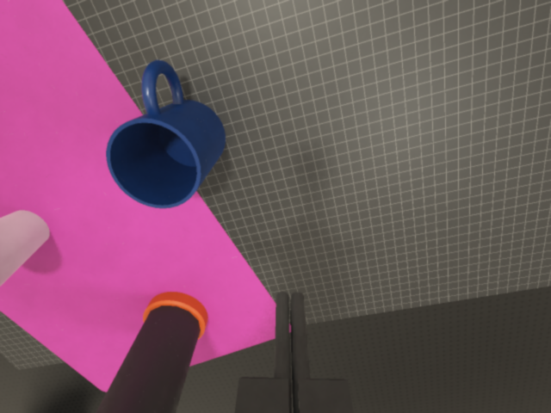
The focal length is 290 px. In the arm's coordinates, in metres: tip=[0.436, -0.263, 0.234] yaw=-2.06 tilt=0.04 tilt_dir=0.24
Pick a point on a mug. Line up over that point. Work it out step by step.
Mug: at (159, 151)
Going straight down, the gripper lands at: (289, 157)
Gap right in the image ≈ -0.135 m
Gap up in the image ≈ 0.010 m
Image right, in the arm's axes = (cos(yaw), sin(yaw)) = (cos(-2.06), sin(-2.06)) = (-0.470, -0.883)
Image up, in the arm's axes = (-sin(yaw), cos(yaw)) = (0.883, -0.470)
Move = gap right · image right + gap up · image up = -0.135 · (-0.470, -0.883) + 0.010 · (0.883, -0.470) = (0.072, 0.115) m
Goal = tip + move = (0.436, -0.263) + (0.072, 0.115) = (0.508, -0.148) m
Length of the move = √(0.072² + 0.115²) = 0.136 m
Already lined up (within 0.02 m)? 0.136 ≥ 0.02, so no
